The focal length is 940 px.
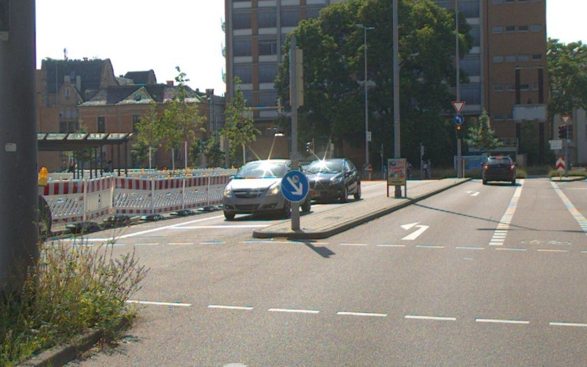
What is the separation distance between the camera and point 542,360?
723cm

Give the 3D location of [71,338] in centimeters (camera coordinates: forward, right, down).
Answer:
(731, -172, 114)

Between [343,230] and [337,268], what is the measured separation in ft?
20.1

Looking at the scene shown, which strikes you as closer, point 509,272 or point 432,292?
point 432,292

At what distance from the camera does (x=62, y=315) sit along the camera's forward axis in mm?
7596

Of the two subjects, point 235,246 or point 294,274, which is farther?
point 235,246

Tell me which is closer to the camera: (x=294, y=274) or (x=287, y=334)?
(x=287, y=334)

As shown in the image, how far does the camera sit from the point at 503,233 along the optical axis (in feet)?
62.1

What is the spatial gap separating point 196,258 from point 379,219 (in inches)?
356

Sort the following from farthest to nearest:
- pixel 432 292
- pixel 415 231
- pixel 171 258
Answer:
pixel 415 231 → pixel 171 258 → pixel 432 292

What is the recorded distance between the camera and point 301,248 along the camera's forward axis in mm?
15733

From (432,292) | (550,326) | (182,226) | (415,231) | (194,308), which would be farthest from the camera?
(182,226)

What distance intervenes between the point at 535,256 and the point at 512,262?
896mm

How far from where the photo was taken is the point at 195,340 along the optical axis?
7.91 m

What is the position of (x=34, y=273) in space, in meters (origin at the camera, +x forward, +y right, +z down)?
(7.51, -2.07, 0.68)

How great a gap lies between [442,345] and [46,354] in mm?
3174

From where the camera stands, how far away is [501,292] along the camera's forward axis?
425 inches

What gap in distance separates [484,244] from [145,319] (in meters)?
9.04

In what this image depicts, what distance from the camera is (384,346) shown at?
7782 millimetres

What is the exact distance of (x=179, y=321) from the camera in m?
8.77

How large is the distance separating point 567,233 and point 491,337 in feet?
37.1

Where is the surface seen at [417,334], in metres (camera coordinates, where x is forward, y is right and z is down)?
(8.21, 1.09, 1.25)

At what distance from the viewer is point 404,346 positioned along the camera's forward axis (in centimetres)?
780
